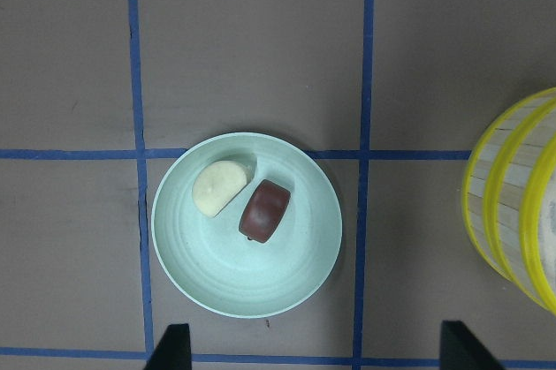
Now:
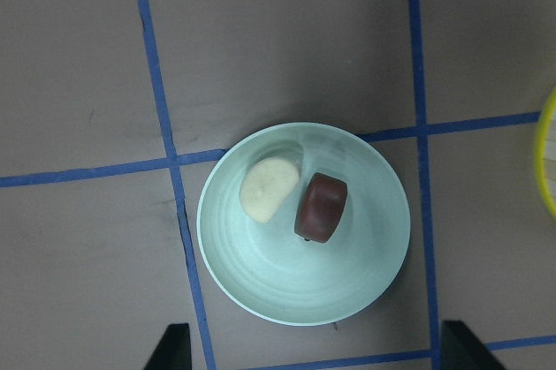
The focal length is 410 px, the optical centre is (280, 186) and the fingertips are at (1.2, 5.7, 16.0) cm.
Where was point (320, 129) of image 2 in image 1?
[272, 141]
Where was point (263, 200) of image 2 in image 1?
[212, 196]
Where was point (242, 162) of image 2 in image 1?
[201, 162]
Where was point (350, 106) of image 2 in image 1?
[303, 125]
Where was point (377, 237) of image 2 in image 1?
[313, 246]
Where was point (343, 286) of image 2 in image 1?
[277, 286]
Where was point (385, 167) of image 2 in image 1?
[326, 182]
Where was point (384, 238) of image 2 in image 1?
[318, 247]
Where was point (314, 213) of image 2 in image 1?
[256, 214]
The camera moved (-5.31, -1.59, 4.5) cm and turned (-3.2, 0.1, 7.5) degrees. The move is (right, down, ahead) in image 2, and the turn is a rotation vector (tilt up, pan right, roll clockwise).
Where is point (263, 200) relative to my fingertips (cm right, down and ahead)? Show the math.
Same point in image 1: (212, 196)
Lens distortion: small
With the camera's turn undone = (212, 196) rotated by (3.2, -0.1, -7.5) degrees = (212, 182)
Shift in x = 212 - 263 = -51 px
Pixels from centre = 212 - 280 = -68 px
Depth = (focal length * move right - pixels from centre * move ahead) / shift = (410 * (-5.31) - (-68) * 4.5) / (-51) = (-2177.1 - (-306)) / (-51) = -1871.1 / (-51) = 36.7 cm
Right of the camera = (x - centre x) * depth / focal length = (263 - 280) * 36.7 / 410 = -1.5 cm
Down from the camera = (y - centre y) * depth / focal length = (200 - 186) * 36.7 / 410 = 1.3 cm
Offset = (right, down, depth) - fingertips = (-1.5, 1.3, 36.7) - (1.2, 5.7, 16.0) = (-2.7, -4.4, 20.7) cm
Would the fingertips close on that exact spot? no
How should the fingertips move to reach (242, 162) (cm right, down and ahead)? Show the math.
Same point in image 1: (201, 162)
Lens distortion: small
With the camera's turn undone = (201, 162) rotated by (3.2, -0.1, -7.5) degrees = (196, 150)
Shift in x = 196 - 242 = -46 px
Pixels from centre = 196 - 280 = -84 px
Depth = (focal length * move right - pixels from centre * move ahead) / shift = (410 * (-5.31) - (-84) * 4.5) / (-46) = (-2177.1 - (-378)) / (-46) = -1799.1 / (-46) = 39.1 cm
Right of the camera = (x - centre x) * depth / focal length = (242 - 280) * 39.1 / 410 = -3.6 cm
Down from the camera = (y - centre y) * depth / focal length = (162 - 186) * 39.1 / 410 = -2.3 cm
Offset = (right, down, depth) - fingertips = (-3.6, -2.3, 39.1) - (1.2, 5.7, 16.0) = (-4.8, -8.0, 23.1) cm
Would the fingertips close on that exact spot? no
